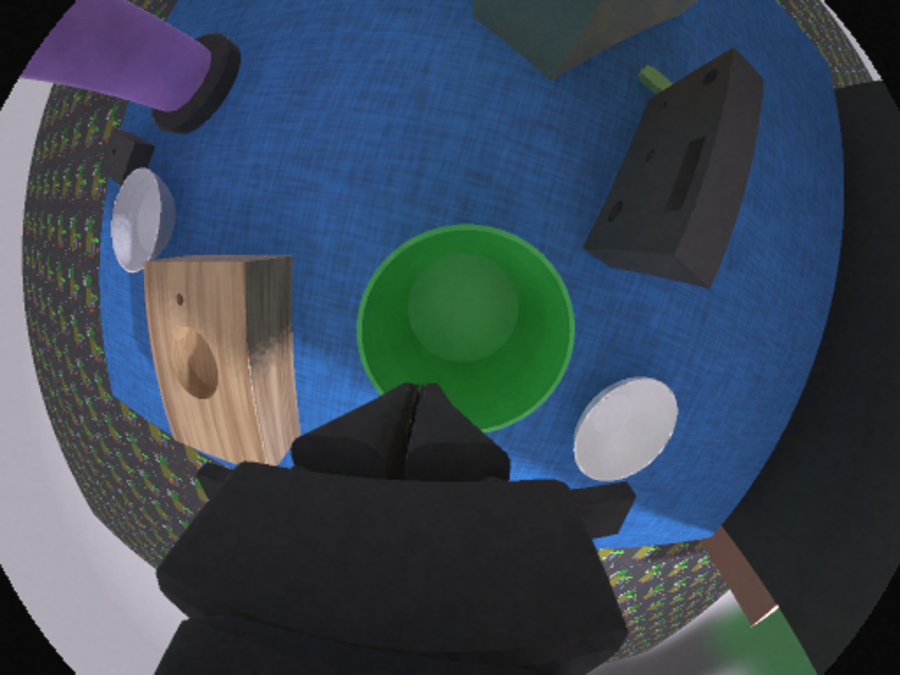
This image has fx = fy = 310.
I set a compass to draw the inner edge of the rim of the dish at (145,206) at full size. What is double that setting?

8.1 cm

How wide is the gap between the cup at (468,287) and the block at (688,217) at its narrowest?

3.8 cm

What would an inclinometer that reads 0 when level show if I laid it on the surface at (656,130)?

90 deg

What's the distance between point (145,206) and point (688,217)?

36.2 cm

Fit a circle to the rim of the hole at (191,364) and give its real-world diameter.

4.8 cm

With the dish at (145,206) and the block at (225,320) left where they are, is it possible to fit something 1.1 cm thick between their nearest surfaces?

Yes

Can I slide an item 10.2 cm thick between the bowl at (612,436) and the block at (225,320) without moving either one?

Yes

